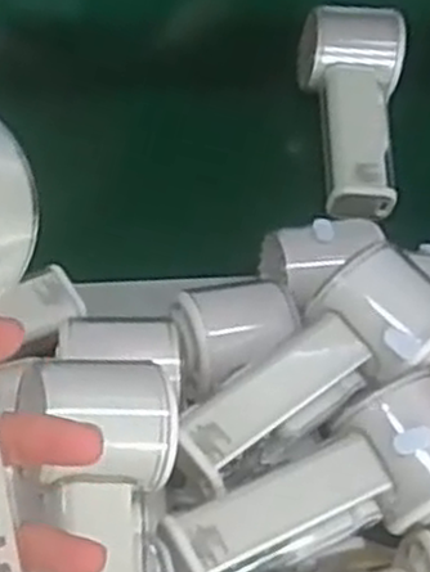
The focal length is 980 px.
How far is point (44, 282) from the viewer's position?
51.1cm

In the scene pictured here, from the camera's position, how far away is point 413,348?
17.67 inches

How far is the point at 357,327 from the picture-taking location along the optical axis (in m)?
0.47

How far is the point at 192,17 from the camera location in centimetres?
121.5

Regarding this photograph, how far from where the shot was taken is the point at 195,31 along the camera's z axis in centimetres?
122.2

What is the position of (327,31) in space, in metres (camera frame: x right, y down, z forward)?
(0.071, -0.164, 0.661)

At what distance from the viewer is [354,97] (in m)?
0.64

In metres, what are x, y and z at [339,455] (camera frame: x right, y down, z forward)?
(0.055, 0.076, 0.439)

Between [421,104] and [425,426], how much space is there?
67.0 cm

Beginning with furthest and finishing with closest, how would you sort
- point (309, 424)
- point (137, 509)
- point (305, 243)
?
point (305, 243) > point (309, 424) > point (137, 509)

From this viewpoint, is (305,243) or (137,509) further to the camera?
(305,243)

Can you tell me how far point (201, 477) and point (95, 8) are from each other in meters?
0.90

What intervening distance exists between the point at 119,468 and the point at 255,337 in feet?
0.37

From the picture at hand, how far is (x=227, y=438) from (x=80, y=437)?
209 mm

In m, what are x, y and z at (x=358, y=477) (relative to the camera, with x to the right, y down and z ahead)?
(0.063, 0.085, 0.434)

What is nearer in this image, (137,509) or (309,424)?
(137,509)

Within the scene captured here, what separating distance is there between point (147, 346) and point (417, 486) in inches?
5.45

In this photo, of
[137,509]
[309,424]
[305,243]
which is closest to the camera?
[137,509]

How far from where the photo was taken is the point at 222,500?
421 mm

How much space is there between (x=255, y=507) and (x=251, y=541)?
0.057ft

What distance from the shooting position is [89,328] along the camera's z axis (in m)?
0.47

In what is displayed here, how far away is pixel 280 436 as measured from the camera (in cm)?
44.7

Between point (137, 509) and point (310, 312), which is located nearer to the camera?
point (137, 509)
